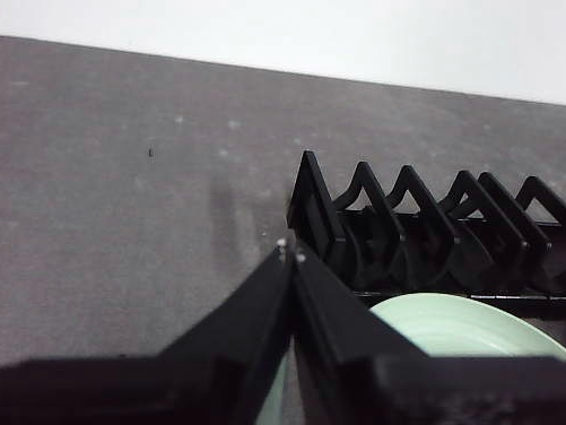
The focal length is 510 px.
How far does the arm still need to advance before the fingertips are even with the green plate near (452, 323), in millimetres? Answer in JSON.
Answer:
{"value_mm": 211}
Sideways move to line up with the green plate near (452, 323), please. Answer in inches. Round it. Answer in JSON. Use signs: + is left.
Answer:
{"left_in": -5}
